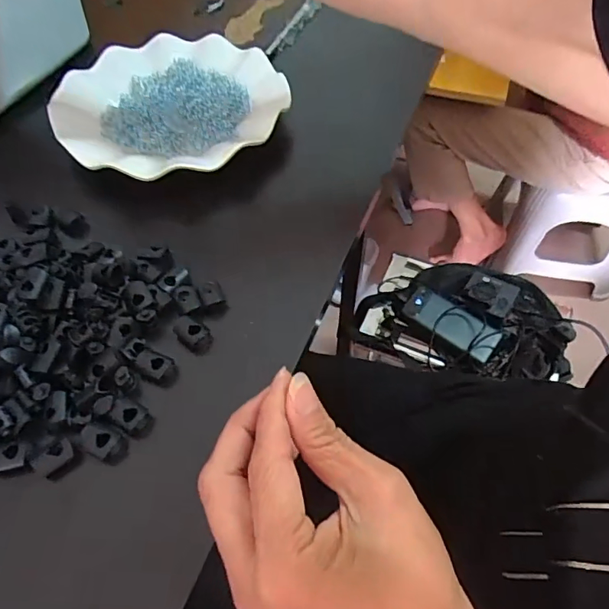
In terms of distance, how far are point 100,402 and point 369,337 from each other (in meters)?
0.569

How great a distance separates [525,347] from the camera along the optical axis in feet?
2.295

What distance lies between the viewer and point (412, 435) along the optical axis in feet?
1.504

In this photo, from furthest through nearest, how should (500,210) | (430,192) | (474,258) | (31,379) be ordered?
1. (500,210)
2. (474,258)
3. (430,192)
4. (31,379)

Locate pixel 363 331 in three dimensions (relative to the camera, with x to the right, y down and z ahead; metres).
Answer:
(0.097, 0.045, 0.800)

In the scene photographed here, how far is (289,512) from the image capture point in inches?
7.01

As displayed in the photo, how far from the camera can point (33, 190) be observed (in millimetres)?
515

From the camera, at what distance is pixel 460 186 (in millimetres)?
1034

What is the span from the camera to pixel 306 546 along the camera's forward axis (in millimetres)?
170

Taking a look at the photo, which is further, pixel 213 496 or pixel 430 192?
pixel 430 192

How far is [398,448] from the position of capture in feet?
1.468

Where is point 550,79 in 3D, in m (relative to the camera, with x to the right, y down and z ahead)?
(0.136, -0.125, 0.268)

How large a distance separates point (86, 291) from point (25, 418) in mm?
77

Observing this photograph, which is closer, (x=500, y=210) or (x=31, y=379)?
(x=31, y=379)

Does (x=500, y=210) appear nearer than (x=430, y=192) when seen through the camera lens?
No

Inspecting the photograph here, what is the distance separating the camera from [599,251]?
1.278 metres

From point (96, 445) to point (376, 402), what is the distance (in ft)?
0.999

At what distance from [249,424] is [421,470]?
10.45 inches

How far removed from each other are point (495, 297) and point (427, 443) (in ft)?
1.273

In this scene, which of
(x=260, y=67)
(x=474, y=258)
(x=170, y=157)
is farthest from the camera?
(x=474, y=258)

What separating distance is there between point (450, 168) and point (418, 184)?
0.237 feet

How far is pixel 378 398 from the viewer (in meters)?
0.498

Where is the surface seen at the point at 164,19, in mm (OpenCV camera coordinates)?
(-160, -324, 550)
